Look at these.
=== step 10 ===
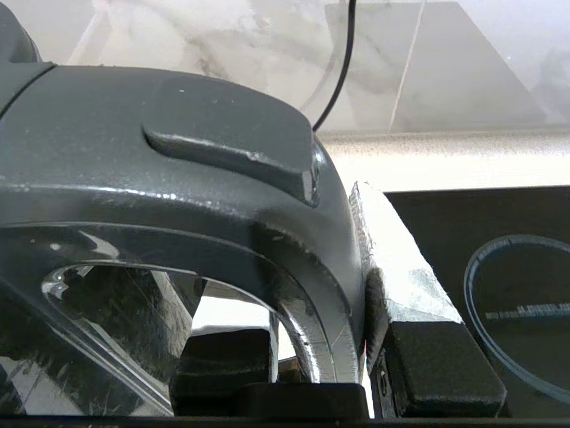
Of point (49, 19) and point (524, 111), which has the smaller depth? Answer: point (49, 19)
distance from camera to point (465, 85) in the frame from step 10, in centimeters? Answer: 47.7 cm
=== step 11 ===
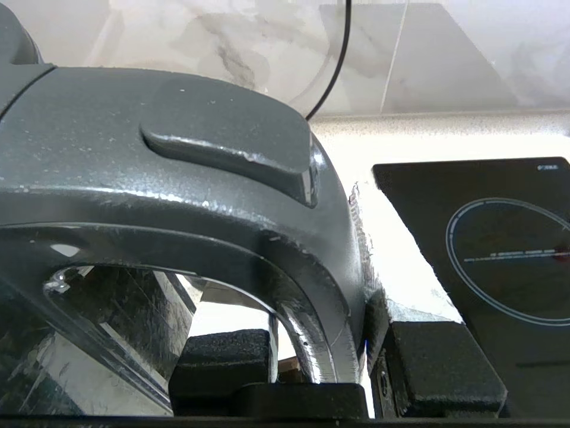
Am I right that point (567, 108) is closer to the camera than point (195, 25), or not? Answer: no
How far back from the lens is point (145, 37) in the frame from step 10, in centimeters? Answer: 40.1 cm
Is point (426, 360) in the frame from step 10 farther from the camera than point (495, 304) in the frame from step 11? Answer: no
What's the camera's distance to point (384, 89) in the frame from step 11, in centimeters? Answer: 57.1 cm
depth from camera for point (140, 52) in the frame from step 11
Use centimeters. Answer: 49.2 cm
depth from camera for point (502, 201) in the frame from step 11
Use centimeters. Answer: 54.5 cm
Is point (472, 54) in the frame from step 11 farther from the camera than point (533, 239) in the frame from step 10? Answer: yes
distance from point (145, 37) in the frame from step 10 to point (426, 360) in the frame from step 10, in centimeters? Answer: 42.7 cm
